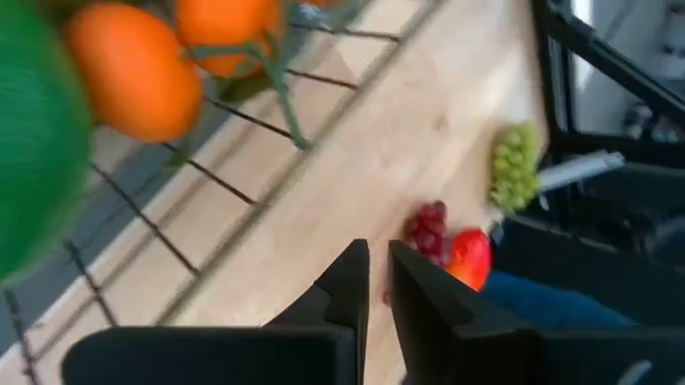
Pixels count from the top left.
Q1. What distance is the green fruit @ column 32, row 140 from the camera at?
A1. 8 centimetres.

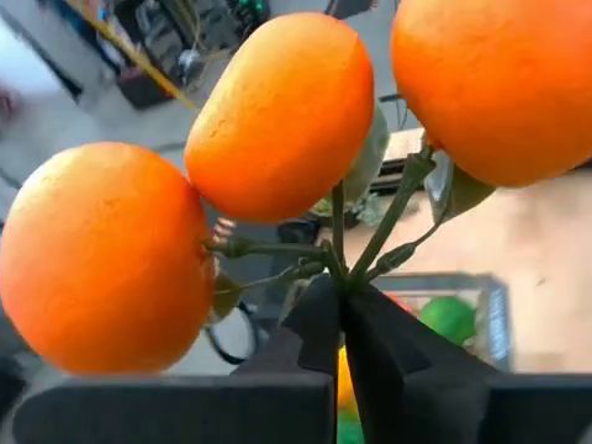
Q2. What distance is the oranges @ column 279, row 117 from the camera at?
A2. 9 centimetres.

